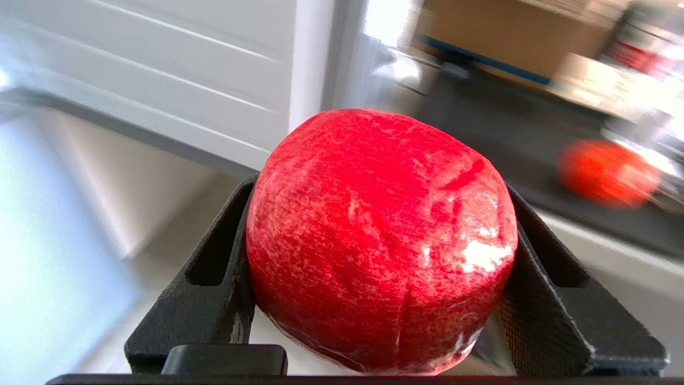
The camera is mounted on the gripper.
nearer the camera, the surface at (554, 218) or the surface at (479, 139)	surface at (554, 218)
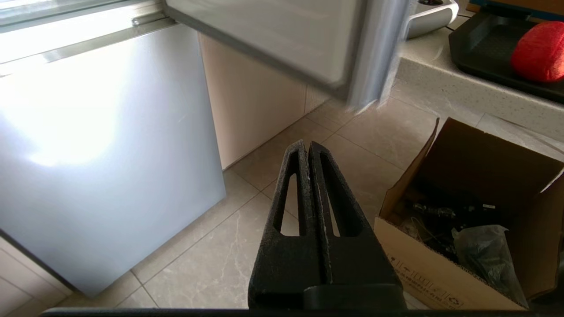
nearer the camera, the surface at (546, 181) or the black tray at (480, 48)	black tray at (480, 48)
